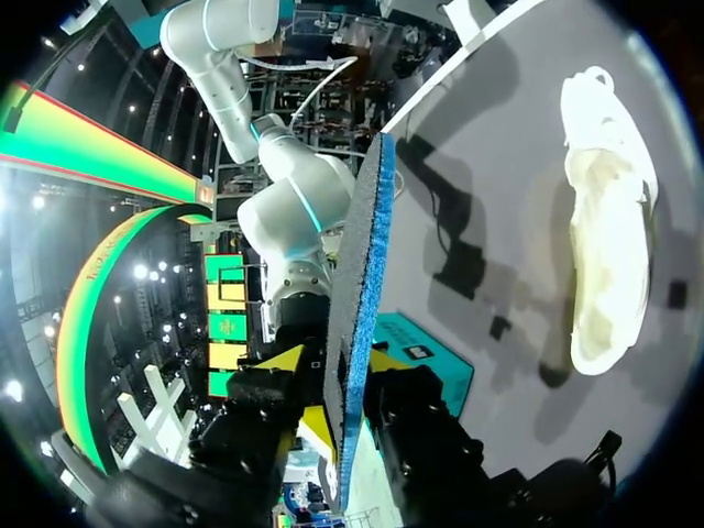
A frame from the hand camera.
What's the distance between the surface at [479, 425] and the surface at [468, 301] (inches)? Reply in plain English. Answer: 9.9 in or so.
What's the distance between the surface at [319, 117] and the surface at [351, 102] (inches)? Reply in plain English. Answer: 22.2 in or so.
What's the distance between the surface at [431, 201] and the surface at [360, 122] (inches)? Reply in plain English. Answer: 110.3 in or so.
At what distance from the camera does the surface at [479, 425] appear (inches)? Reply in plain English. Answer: Around 12.1 in.
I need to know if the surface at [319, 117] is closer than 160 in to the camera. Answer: Yep.
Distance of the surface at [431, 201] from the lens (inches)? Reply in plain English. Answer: Around 20.0 in.
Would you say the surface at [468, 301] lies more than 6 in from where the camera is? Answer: Yep.
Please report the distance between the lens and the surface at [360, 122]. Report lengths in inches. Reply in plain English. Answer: It's roughly 106.6 in from the lens.
